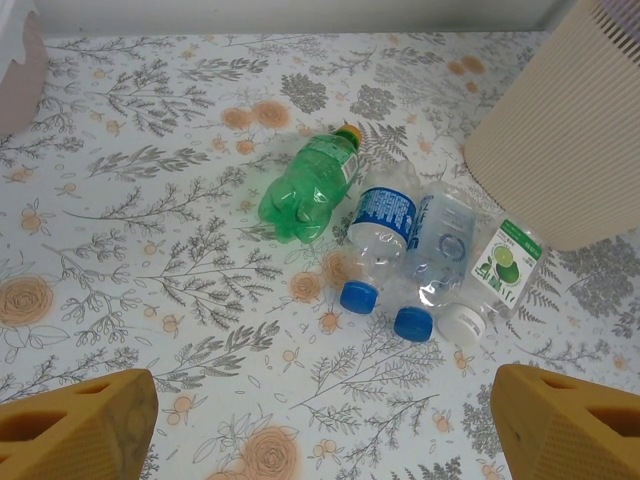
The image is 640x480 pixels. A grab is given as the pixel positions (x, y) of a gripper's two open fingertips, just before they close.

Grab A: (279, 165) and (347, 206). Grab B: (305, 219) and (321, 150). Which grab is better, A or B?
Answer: A

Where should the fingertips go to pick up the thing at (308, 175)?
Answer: [[277, 162], [349, 208]]

